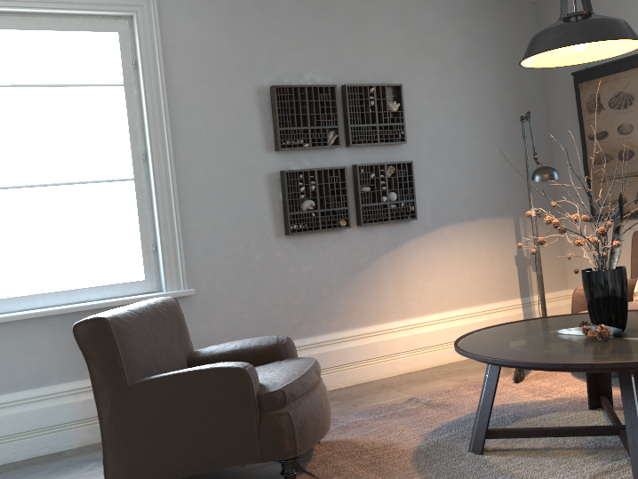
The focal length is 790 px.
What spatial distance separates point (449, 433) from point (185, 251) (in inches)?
74.8

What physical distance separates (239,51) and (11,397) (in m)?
2.45

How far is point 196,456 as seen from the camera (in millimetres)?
3189

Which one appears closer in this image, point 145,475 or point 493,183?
point 145,475

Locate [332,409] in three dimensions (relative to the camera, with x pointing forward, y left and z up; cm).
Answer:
(459, -8, -98)

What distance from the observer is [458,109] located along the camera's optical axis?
581 cm

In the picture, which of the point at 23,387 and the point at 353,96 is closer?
the point at 23,387

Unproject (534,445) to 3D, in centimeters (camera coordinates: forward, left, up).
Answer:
(348, -94, -90)

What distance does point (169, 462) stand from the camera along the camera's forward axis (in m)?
3.21

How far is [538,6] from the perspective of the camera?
20.5 feet

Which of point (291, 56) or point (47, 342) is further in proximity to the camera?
point (291, 56)

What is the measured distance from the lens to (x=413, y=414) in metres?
4.19

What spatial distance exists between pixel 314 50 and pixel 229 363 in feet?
8.79

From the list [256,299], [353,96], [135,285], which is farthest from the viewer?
[353,96]

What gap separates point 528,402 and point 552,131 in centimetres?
277

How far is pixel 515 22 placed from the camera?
612 centimetres

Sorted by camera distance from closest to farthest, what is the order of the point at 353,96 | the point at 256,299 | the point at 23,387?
the point at 23,387
the point at 256,299
the point at 353,96

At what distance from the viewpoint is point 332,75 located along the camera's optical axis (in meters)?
5.28

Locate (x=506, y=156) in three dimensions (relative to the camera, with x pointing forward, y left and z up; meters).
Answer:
(6.02, -1.43, 0.63)

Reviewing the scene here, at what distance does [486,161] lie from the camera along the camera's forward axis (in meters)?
5.91

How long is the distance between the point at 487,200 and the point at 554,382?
1741mm

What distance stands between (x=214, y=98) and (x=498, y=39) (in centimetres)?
243

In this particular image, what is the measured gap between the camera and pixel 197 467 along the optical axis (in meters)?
3.20
